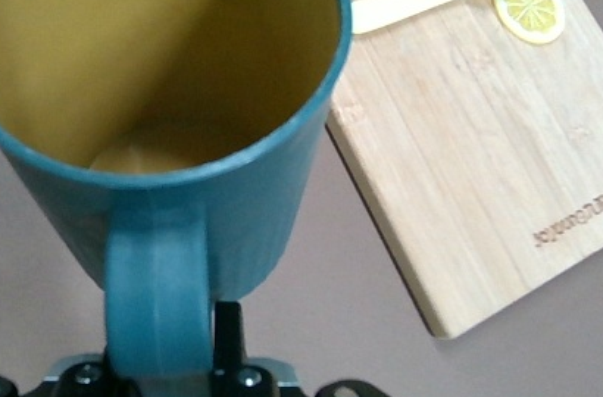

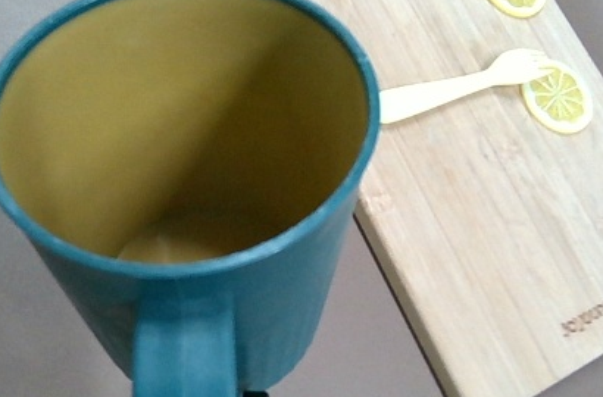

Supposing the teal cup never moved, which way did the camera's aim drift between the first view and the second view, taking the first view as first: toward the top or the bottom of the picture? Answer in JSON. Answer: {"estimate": "the top"}
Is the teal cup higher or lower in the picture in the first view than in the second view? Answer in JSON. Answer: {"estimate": "higher"}
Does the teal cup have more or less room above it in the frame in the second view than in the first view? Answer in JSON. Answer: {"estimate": "more"}
